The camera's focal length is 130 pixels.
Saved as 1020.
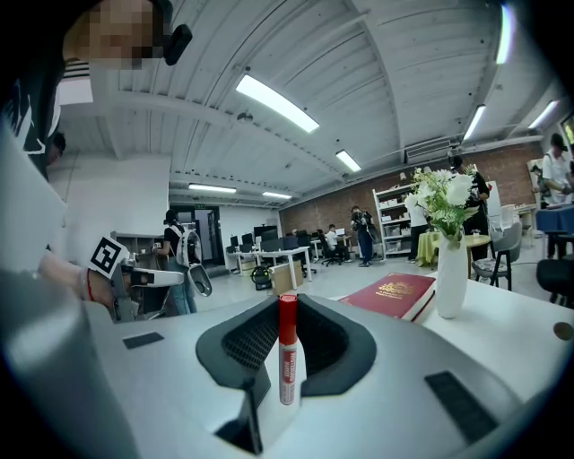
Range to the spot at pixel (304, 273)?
Around 3.22 meters
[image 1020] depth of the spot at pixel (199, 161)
Around 2.45 meters
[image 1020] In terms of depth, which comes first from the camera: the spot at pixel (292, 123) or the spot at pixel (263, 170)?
The spot at pixel (292, 123)
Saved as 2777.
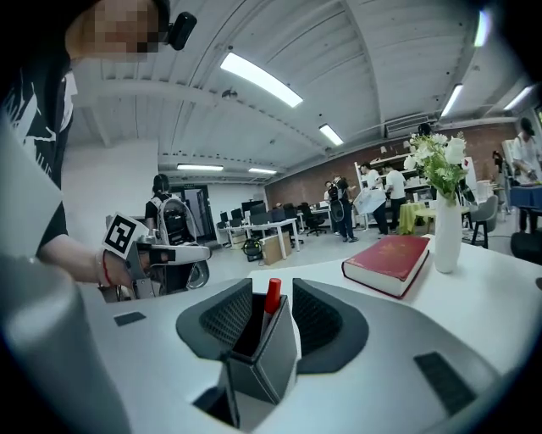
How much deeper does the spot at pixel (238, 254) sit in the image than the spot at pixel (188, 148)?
Around 0.91 meters
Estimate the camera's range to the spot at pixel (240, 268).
Around 2.45 meters
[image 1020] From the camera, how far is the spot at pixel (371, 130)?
Around 2.16 meters
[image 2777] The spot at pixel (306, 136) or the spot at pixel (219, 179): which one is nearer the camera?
The spot at pixel (306, 136)
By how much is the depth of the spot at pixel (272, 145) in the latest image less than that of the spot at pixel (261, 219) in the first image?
1.65 meters
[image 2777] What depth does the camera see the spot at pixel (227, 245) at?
Around 4.73 meters
